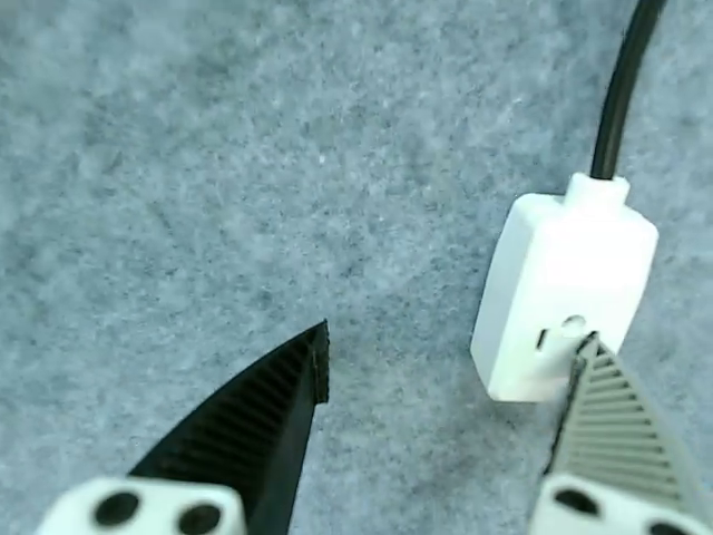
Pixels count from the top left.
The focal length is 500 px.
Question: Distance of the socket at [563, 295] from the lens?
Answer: Roughly 108 millimetres.

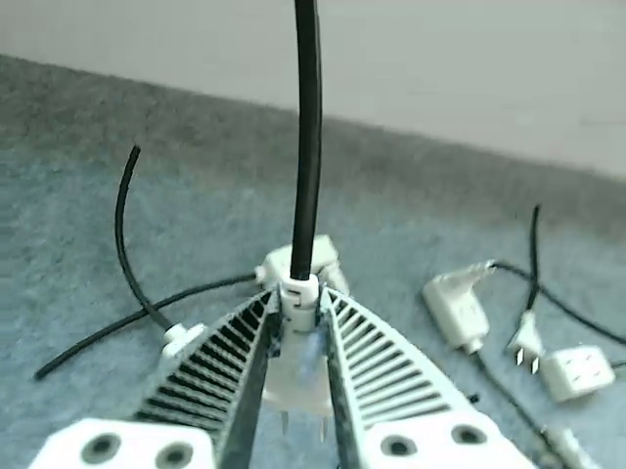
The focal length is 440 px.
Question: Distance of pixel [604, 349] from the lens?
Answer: Roughly 359 millimetres.

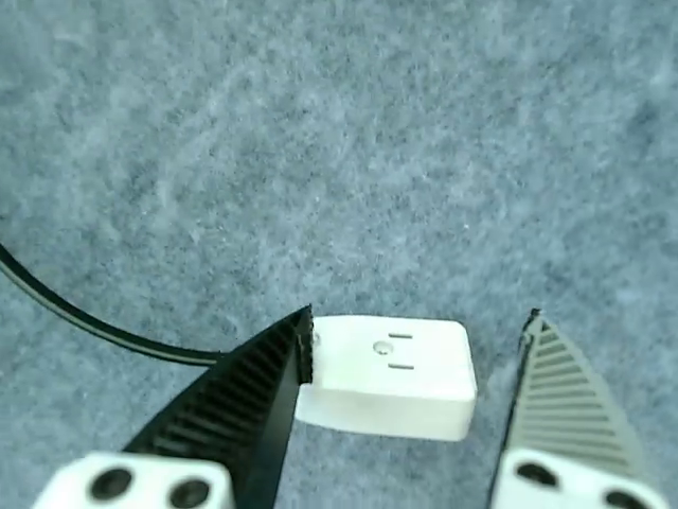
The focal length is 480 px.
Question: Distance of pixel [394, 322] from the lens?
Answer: Roughly 143 millimetres.

